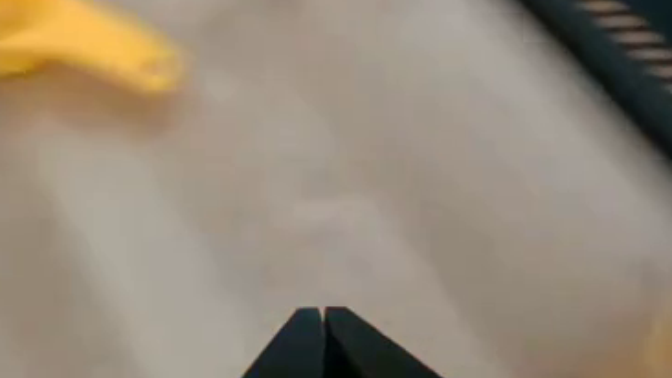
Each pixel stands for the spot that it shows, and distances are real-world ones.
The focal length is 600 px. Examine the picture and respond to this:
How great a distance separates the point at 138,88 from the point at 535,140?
8.52 inches

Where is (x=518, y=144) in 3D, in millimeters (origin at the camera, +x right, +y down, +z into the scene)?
(99, -24, 344)

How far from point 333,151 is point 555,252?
0.123 meters

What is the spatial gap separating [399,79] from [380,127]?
0.120 feet

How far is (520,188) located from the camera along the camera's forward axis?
12.97 inches

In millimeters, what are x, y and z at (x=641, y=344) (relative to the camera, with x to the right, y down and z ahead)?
(144, 74, 296)

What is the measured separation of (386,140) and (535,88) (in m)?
0.101

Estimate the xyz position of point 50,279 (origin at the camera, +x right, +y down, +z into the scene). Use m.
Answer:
(-0.130, 0.041, 0.254)

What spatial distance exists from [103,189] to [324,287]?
118 millimetres

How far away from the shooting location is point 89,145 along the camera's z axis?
291 millimetres

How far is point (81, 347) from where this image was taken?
0.242 m

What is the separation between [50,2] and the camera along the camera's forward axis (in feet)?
0.944

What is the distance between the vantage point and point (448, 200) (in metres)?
0.316

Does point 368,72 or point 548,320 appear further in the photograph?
point 368,72

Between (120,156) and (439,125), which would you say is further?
(439,125)

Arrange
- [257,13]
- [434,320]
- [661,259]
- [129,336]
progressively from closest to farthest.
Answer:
[129,336], [434,320], [661,259], [257,13]

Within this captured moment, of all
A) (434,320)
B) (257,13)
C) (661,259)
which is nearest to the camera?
(434,320)

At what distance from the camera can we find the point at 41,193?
10.78 inches

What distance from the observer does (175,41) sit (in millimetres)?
335

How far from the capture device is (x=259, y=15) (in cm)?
35.6

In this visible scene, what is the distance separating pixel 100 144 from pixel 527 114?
23.7 centimetres

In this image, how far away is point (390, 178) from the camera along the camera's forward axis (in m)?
0.317

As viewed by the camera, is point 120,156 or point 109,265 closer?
point 109,265
